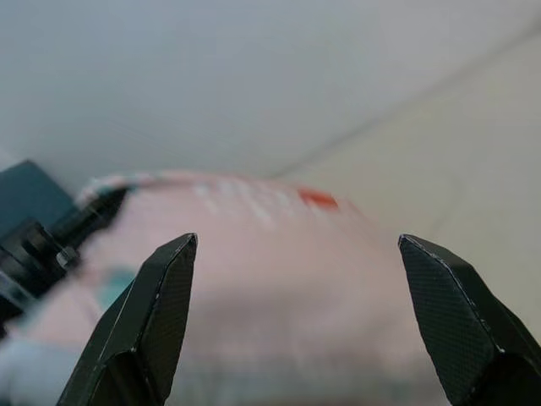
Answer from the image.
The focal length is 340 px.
Operator: Which is closer: the surface at [160, 352], the surface at [325, 86]?
Robot: It's the surface at [160, 352].
Operator: The surface at [458, 76] to the surface at [383, 133], how far?
Robot: It comes to 0.21 m.
Operator: Please estimate how far the surface at [98, 379] lies from the surface at [412, 94].
Robot: Around 0.88 m.
Operator: Find the depth of the surface at [458, 76].
Robot: About 0.81 m from the camera.
